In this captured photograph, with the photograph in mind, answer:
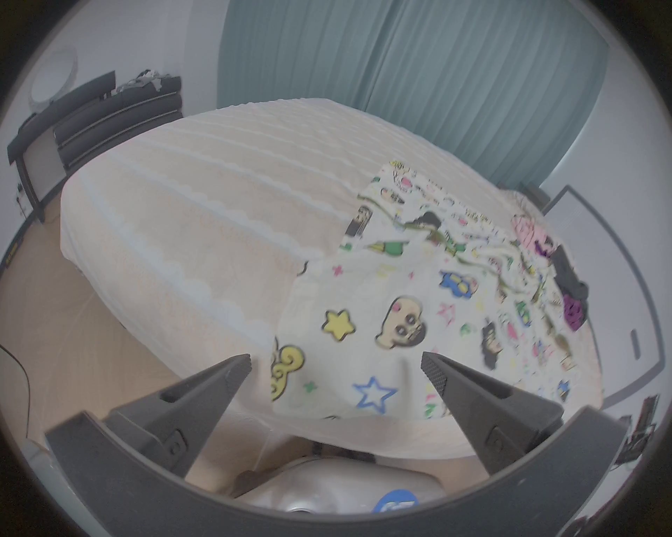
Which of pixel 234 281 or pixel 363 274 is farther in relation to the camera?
pixel 363 274

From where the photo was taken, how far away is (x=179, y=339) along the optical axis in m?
0.10

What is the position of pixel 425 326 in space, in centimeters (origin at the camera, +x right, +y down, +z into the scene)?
(7.6, 4.9, 14.0)

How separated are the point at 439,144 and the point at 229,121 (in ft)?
5.08

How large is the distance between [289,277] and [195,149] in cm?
29.8

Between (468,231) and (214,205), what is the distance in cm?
40.1

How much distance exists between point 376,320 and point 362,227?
10.6 centimetres

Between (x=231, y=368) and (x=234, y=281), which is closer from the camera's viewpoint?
(x=231, y=368)

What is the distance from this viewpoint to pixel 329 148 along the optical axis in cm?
33.4

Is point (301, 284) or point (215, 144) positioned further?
point (215, 144)

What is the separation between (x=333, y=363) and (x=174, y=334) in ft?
0.38

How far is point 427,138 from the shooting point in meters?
1.19

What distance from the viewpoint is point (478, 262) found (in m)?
0.23

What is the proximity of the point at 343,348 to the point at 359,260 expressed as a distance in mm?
79

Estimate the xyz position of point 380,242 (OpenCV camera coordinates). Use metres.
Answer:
(0.048, -0.028, 0.189)

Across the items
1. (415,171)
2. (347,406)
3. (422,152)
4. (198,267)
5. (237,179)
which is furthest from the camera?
(422,152)

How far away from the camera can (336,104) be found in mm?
912

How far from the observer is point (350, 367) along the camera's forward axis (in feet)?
0.36

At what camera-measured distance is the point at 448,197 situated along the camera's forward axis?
0.36 metres

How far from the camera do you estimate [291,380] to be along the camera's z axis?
101 mm

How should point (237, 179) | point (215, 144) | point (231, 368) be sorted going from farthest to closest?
point (215, 144)
point (237, 179)
point (231, 368)

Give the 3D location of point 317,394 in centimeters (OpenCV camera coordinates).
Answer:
(-1.1, 8.0, 10.0)

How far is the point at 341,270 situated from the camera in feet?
0.50
